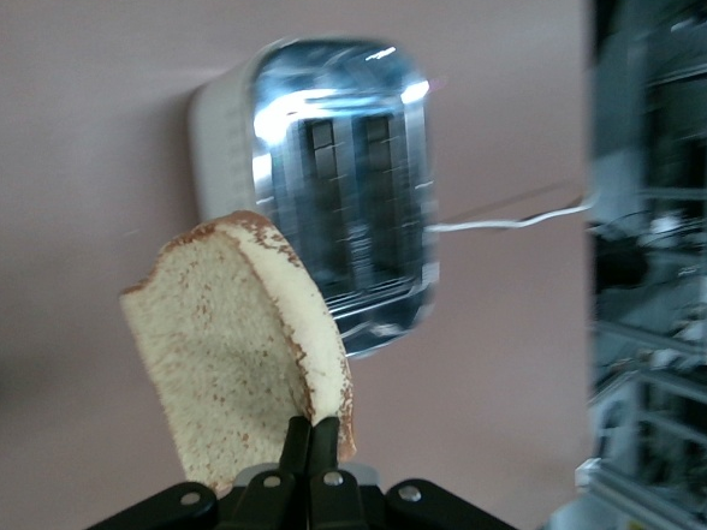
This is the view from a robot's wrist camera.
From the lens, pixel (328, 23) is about 51.4 centimeters away.
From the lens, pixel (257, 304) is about 15.7 centimeters away.
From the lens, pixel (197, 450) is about 18.5 centimeters away.
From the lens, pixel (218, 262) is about 16.3 centimeters away.
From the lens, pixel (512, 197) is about 71.9 centimeters away.
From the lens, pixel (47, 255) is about 40.8 centimeters away.
